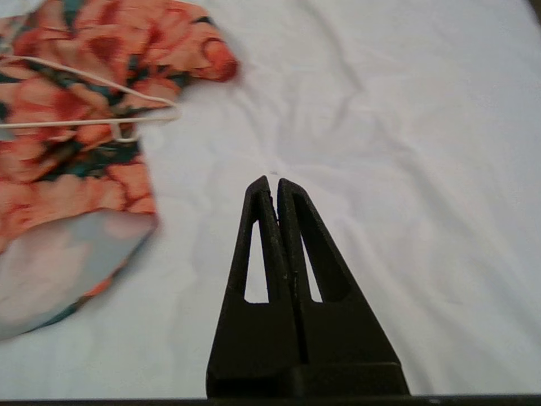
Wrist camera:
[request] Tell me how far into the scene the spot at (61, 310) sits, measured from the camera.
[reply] 26.7 centimetres
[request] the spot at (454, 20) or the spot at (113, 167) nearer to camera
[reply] the spot at (113, 167)
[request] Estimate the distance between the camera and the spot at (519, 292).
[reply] 28.2 centimetres
